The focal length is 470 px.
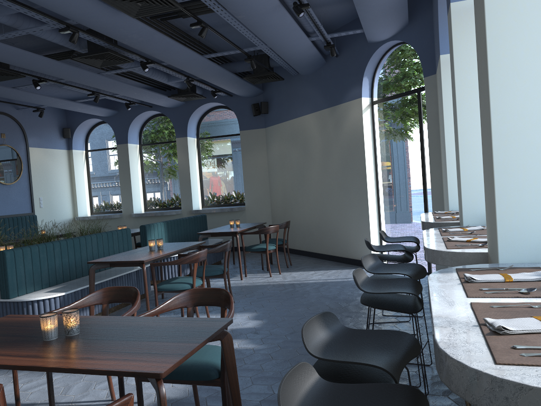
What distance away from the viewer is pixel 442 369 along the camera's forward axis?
42.9 inches

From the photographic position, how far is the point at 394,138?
277 inches

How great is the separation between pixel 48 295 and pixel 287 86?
239 inches

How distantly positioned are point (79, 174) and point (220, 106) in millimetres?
4099

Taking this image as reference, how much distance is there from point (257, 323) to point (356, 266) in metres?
3.18

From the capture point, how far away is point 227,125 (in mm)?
11022

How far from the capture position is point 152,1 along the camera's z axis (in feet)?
16.2

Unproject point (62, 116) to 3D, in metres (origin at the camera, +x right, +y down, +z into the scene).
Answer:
(-5.17, -2.16, 11.65)

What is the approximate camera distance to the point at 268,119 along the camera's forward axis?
396 inches

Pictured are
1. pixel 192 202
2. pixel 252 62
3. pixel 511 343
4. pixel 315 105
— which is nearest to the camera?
pixel 511 343

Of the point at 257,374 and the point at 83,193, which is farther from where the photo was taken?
the point at 83,193

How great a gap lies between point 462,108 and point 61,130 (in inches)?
412

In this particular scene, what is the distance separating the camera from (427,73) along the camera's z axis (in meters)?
6.10

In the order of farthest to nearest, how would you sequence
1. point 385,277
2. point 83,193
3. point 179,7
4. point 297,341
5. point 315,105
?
point 83,193, point 315,105, point 179,7, point 297,341, point 385,277

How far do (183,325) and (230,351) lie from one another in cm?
27

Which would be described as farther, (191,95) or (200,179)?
(200,179)

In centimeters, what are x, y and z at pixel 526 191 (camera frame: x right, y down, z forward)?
(109, -5, 199)

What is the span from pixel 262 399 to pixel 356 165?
16.5 feet

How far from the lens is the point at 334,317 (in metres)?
2.06

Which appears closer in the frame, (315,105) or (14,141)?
(315,105)

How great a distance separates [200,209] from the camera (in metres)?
10.8

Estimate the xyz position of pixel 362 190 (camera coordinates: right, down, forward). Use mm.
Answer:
(1467, -198, 7456)

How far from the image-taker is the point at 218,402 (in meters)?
3.12
